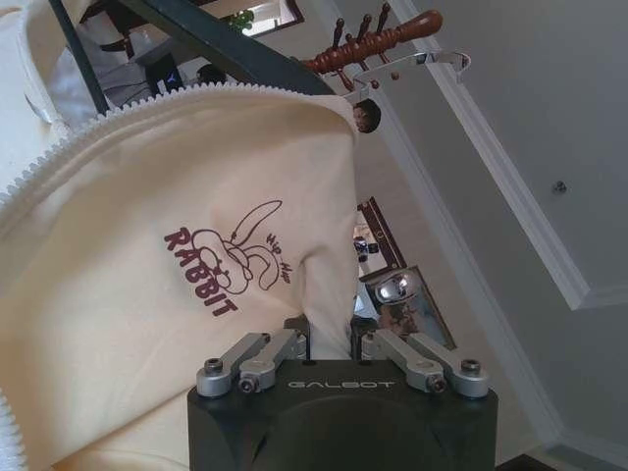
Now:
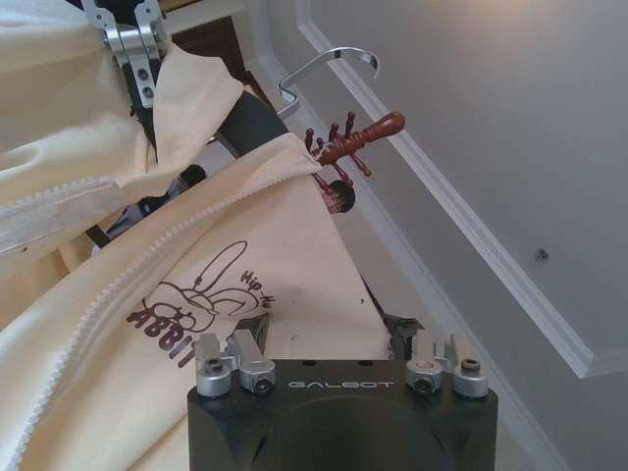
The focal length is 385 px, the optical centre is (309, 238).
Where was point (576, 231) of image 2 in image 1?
[601, 163]
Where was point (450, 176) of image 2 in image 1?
[479, 98]
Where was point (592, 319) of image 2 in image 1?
[596, 255]
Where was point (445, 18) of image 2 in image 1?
out of view
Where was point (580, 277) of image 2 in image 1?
[594, 212]
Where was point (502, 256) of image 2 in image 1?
[519, 187]
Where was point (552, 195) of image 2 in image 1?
[584, 124]
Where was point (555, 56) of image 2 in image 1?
out of view
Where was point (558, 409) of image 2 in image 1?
[545, 337]
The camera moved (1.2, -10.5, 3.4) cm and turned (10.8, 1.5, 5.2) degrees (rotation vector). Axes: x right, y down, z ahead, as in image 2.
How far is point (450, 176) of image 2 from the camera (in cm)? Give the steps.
Match in image 1: (479, 98)
Lens distortion: small
Without the rotation = (479, 98) rotated by (-10.8, -1.5, -5.2) degrees = (449, 163)
Disparity in y = 163 - 176 = -13 px
Pixels from centre = 163 - 238 = -75 px
Depth = (focal length * move down - pixels from centre * move ahead) / disparity = (385 * (-10.5) - (-75) * 3.4) / (-13) = (-4042.5 - (-255)) / (-13) = -3787.5 / (-13) = 291.3 cm
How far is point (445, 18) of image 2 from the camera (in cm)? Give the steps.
Match in image 1: out of view, so can't triangulate
Depth ~ 227.8 cm
